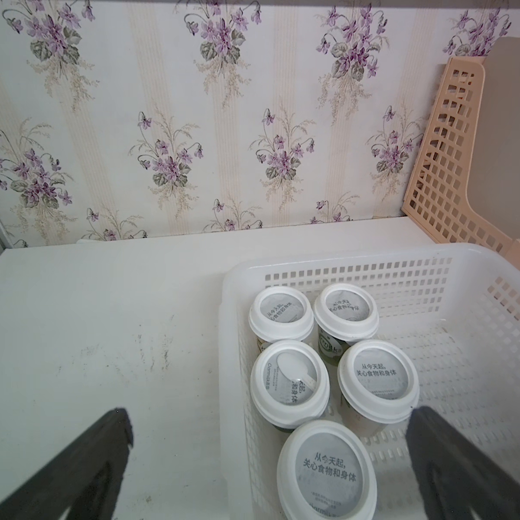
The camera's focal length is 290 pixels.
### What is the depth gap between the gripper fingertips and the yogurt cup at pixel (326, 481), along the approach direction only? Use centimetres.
5.6

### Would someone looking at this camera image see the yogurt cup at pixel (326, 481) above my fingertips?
no

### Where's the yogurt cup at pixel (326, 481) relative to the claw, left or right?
right

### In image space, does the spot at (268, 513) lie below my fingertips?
yes

